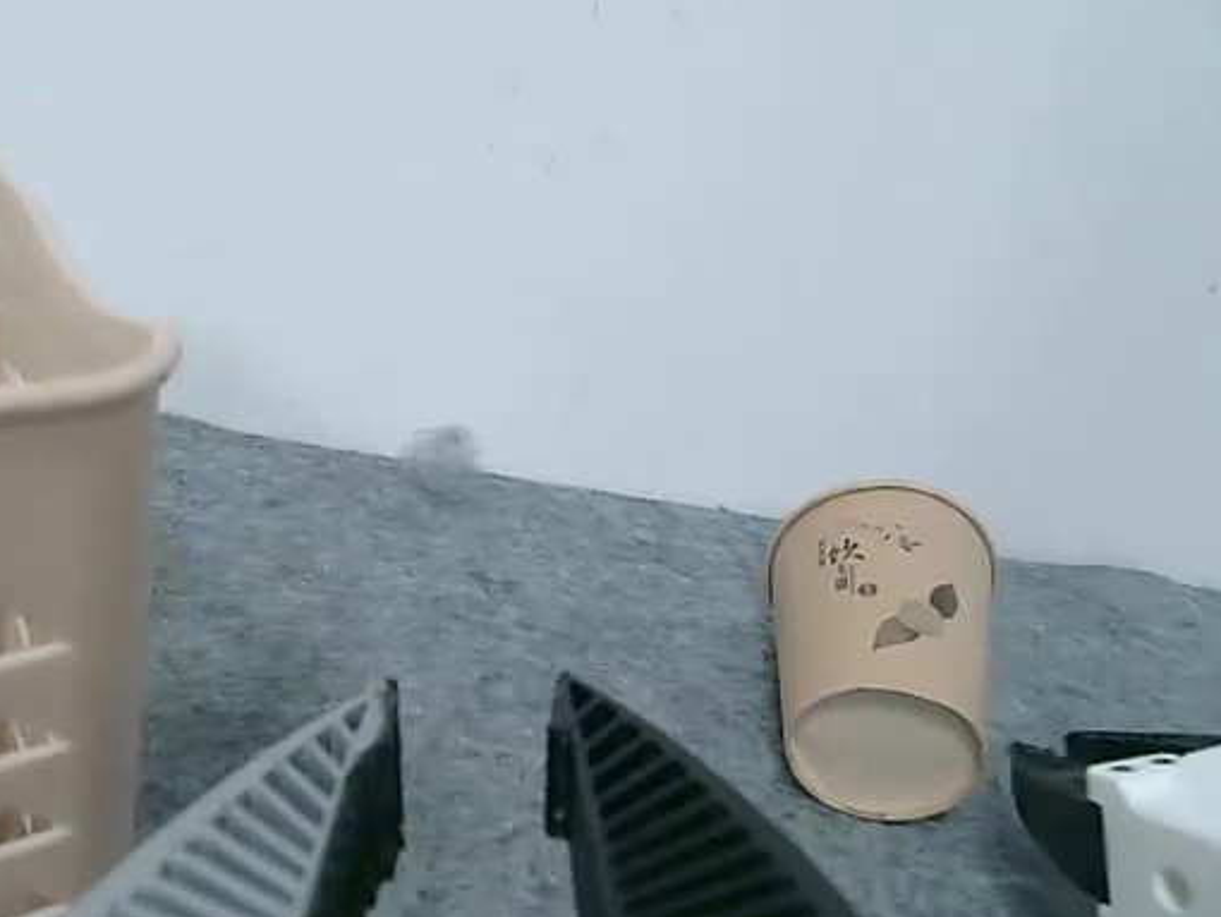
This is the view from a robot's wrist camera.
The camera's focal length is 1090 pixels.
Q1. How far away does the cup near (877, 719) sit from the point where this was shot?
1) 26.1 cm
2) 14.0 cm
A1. 1

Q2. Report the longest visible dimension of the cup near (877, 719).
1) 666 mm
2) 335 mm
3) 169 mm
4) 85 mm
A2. 4

